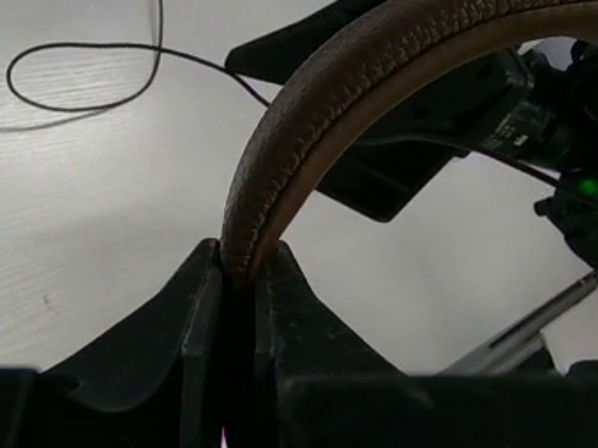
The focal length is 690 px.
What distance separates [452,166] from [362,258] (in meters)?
0.17

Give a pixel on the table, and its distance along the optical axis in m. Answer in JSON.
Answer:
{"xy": [96, 67], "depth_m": 0.500}

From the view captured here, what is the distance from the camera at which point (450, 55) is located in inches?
4.75

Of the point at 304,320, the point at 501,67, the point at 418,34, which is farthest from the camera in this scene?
the point at 501,67

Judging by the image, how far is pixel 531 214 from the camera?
816 millimetres

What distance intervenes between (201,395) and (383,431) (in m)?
0.06

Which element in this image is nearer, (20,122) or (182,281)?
(182,281)

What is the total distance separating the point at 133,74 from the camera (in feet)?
1.70

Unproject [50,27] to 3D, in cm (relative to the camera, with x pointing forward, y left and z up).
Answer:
(48.2, 18.0, 14.2)

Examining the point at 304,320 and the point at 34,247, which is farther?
the point at 34,247

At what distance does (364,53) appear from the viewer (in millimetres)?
120

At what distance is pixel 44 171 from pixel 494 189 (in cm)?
50.2

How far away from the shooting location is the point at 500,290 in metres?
0.75

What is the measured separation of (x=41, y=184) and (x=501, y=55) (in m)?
0.31

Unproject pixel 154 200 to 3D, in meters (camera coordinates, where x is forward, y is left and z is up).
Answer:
(0.512, 0.108, 0.018)

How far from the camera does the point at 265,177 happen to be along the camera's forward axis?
0.398 ft

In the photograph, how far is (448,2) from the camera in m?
0.12

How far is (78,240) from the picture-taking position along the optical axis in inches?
18.54

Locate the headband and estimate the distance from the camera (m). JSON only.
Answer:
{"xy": [441, 52], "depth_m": 0.120}
